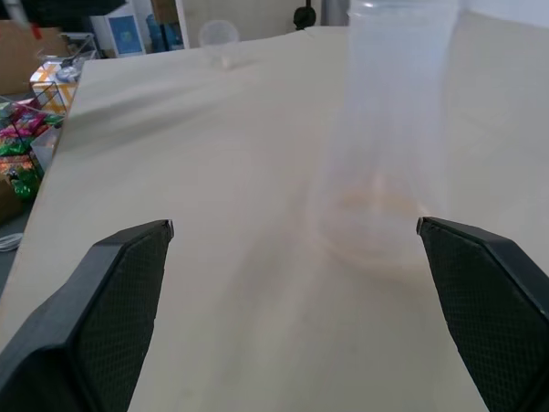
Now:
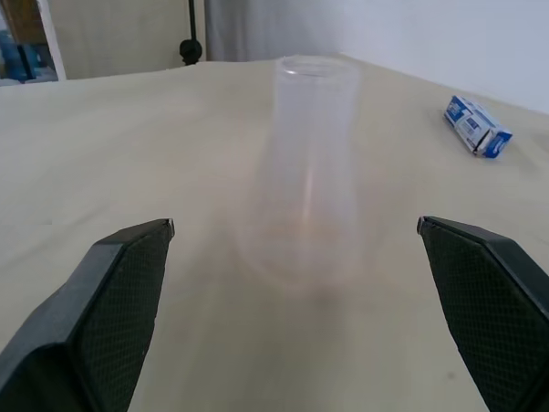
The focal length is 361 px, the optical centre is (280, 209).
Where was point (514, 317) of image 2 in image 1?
on the gripper
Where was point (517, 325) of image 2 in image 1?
on the gripper
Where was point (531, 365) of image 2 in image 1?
on the gripper
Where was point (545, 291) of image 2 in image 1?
on the gripper
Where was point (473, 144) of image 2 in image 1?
out of view
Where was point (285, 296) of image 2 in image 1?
[348, 271]
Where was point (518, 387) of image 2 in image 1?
on the gripper
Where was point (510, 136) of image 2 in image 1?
out of view
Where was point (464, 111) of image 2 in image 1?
out of view
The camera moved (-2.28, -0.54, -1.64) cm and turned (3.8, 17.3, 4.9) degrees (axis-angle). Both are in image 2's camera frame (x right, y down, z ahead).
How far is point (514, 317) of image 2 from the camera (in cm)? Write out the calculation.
In image 1: it moves with the camera, so can't triangulate
Depth by eye ≈ 6.4 cm
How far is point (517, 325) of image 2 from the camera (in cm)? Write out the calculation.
In image 1: it moves with the camera, so can't triangulate
Depth by eye ≈ 6.4 cm
